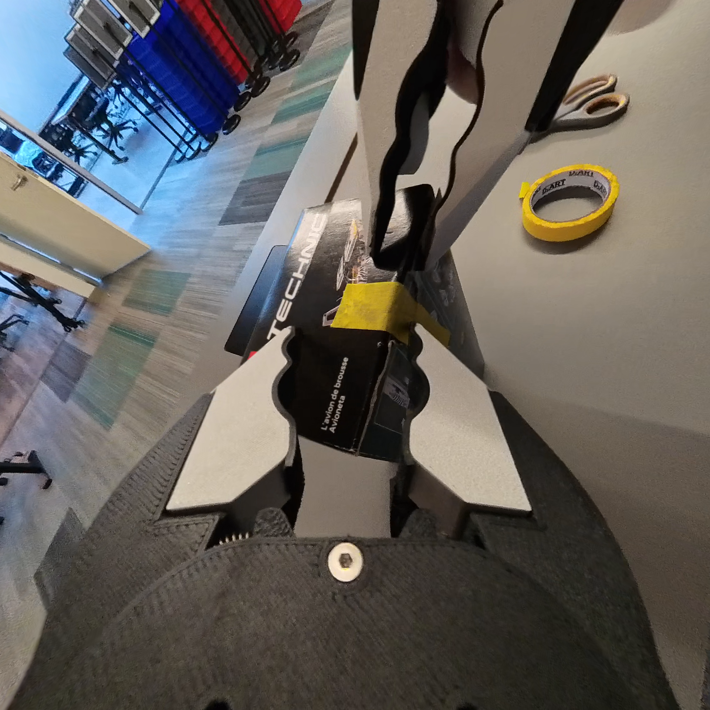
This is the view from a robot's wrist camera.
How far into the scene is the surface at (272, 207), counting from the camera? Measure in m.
About 2.17 metres.
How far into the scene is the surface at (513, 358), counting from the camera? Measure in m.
About 0.36 metres.
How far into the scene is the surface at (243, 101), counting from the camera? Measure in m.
About 3.12 metres.
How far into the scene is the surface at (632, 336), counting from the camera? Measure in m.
About 0.31 metres.
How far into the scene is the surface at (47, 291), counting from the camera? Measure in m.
About 3.92 metres.
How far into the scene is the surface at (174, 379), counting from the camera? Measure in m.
About 1.97 metres.
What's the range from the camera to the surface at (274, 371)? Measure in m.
Looks like 0.10 metres.
